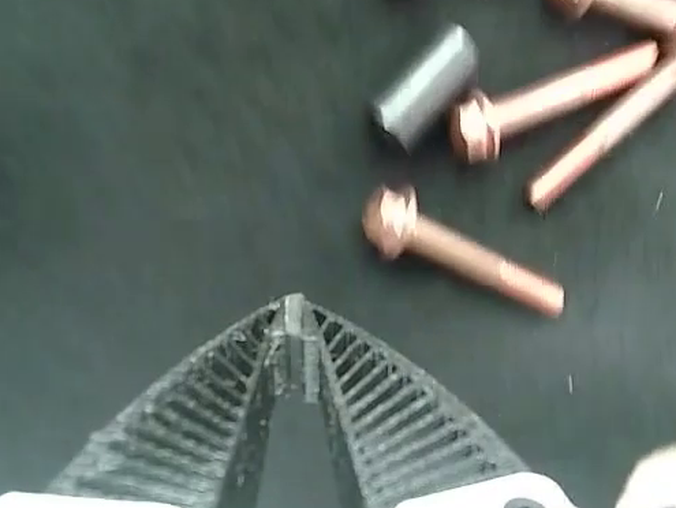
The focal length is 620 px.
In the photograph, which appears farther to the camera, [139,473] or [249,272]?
[249,272]

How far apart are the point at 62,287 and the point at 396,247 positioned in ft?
0.320

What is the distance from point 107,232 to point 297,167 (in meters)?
0.058

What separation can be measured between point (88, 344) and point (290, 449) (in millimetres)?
70

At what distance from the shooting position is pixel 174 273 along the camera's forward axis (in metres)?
0.185

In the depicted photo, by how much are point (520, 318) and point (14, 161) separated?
161mm

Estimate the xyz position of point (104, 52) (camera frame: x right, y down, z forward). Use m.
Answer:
(-0.065, -0.056, 0.173)

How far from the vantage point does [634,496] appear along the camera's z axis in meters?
0.224

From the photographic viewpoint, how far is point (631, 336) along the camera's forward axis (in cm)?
21.4

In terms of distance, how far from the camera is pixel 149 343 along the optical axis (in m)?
0.186

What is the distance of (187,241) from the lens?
184mm

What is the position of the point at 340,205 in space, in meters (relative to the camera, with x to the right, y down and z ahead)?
(0.001, -0.015, 0.192)

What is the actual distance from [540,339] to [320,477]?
8.6 centimetres

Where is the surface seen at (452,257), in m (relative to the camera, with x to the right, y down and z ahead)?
(0.036, 0.001, 0.192)

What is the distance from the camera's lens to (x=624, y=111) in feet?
0.647

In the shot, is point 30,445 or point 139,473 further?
point 30,445

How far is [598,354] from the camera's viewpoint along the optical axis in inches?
8.39

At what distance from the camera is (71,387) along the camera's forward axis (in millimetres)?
185

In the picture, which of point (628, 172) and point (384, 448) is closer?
point (384, 448)

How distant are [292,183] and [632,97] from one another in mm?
114

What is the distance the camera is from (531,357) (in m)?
0.210
